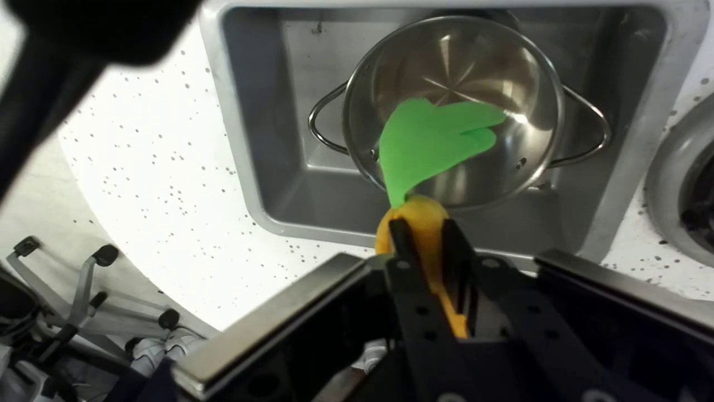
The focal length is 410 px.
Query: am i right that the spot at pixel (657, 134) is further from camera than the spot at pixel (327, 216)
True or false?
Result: false
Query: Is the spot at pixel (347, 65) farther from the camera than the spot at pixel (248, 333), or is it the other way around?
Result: spot at pixel (347, 65)
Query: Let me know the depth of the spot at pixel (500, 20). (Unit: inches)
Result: 8.2
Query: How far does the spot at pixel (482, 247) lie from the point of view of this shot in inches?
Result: 11.2
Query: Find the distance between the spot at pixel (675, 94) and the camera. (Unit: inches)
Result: 7.6
